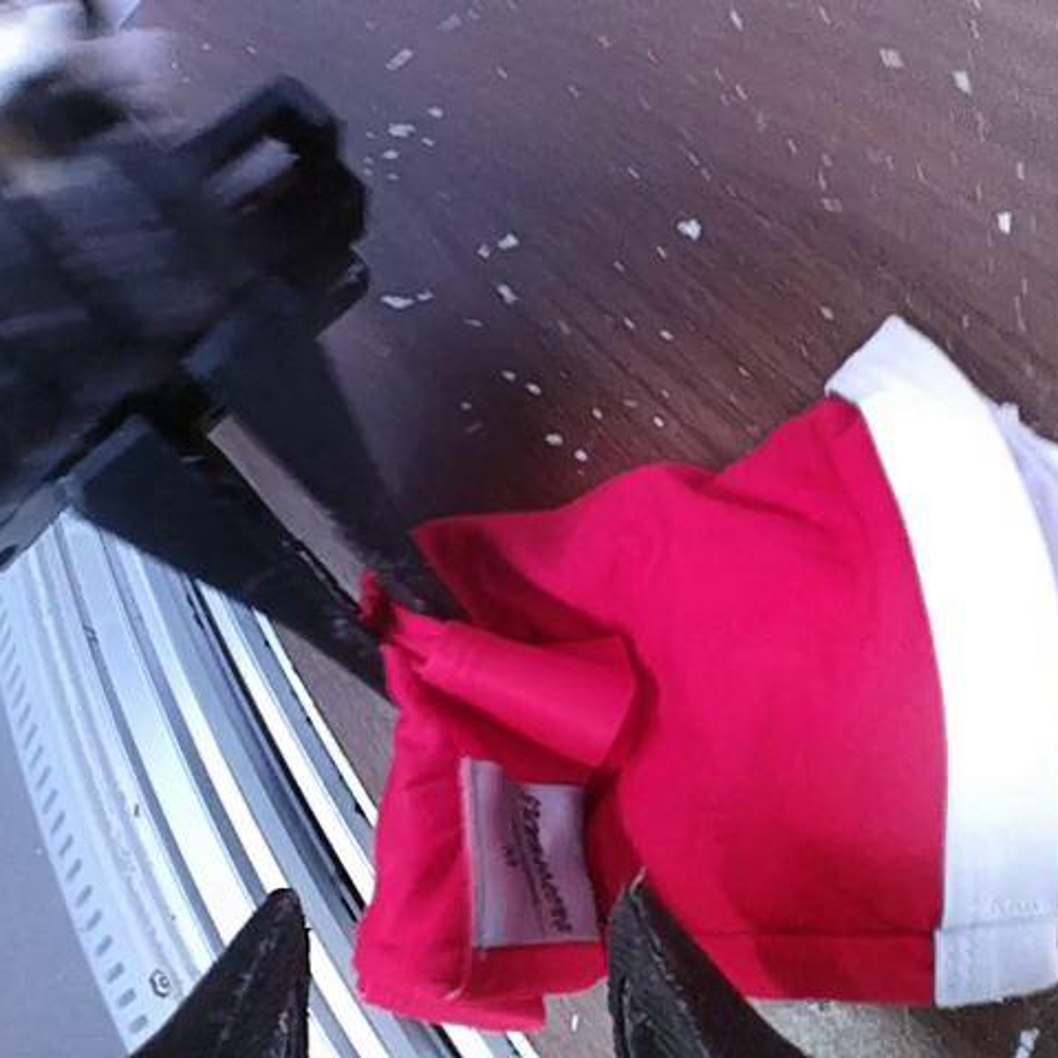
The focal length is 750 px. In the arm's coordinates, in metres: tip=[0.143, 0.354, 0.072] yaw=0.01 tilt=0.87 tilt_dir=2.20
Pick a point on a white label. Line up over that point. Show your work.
White label: at (532, 891)
Spot straight below the gripper: (537, 892)
Gap right in the image: about -0.003 m
Gap up in the image: about -0.001 m
Image right, in the arm's axes = (cos(yaw), sin(yaw)) = (cos(0.01), sin(0.01)) = (1.000, 0.010)
Image up, in the arm's axes = (-sin(yaw), cos(yaw)) = (-0.010, 1.000)
Move = gap right * image right + gap up * image up = -0.003 * (1.000, 0.010) + (-0.001) * (-0.010, 1.000) = (-0.003, -0.001) m
New position = tip + move = (0.143, 0.354) + (-0.003, -0.001) = (0.140, 0.353) m
Distance to move = sqrt((-0.003)^2 + (-0.001)^2) = 0.003 m
Lined up to begin with (within 0.02 m)? 0.003 < 0.02, so yes
